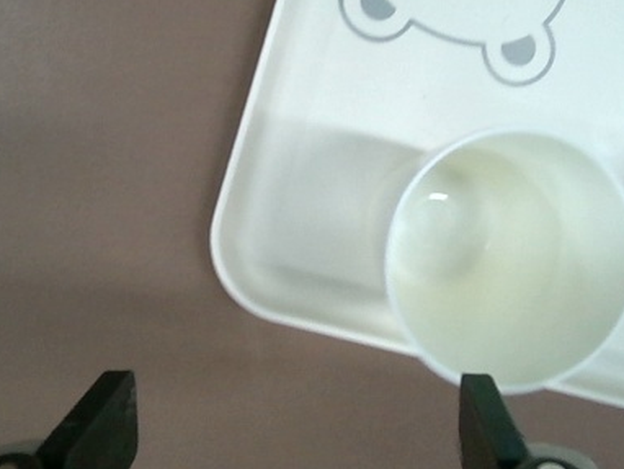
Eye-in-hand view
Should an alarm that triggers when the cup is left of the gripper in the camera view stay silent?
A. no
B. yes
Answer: B.
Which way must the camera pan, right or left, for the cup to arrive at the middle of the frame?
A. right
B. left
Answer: A.
